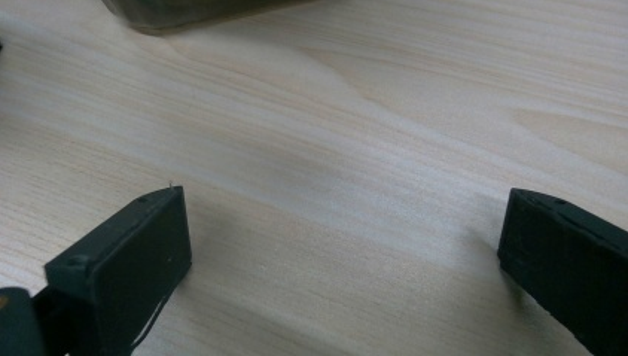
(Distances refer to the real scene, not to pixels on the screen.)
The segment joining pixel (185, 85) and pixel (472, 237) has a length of 118 mm.
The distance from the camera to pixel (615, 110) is 122 mm.
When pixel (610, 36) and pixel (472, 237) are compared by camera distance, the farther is pixel (610, 36).
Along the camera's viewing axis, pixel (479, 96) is 125 mm out.
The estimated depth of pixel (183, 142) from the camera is 116 mm.
